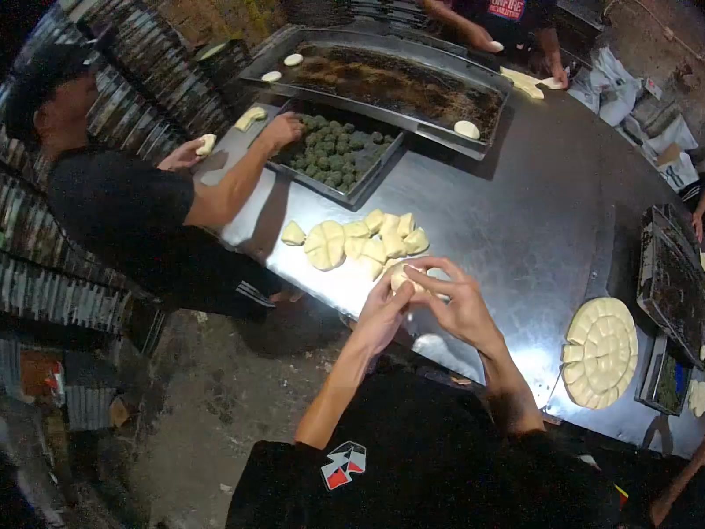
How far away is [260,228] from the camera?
2.217ft

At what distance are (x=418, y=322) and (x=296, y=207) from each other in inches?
16.14

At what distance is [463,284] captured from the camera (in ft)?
1.081

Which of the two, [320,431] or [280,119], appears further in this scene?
[280,119]

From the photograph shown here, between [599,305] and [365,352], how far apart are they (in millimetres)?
626

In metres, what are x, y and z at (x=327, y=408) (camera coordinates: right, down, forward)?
(-0.043, 0.224, 0.380)

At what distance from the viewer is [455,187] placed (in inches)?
25.22

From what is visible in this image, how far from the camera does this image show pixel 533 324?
52.8 cm

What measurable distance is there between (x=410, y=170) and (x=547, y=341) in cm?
56.1

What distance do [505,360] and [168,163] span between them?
945 mm

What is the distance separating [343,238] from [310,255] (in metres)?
0.085

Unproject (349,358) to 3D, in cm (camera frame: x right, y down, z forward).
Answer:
(-0.5, 13.8, 38.5)

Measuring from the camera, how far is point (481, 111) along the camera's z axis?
62.9 centimetres

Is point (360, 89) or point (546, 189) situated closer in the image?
point (546, 189)

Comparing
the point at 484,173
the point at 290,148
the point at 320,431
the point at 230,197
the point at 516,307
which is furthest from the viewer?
the point at 290,148

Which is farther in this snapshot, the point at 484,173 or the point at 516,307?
the point at 484,173

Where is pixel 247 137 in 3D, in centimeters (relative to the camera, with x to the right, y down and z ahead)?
(-36.1, -42.7, 79.5)

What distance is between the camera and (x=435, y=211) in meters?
0.630

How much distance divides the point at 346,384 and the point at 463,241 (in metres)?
0.420

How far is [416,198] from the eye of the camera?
64.8cm

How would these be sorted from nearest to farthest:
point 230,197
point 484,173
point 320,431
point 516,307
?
point 320,431 → point 230,197 → point 516,307 → point 484,173

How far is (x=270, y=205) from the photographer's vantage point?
690 millimetres

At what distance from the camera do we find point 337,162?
680 mm
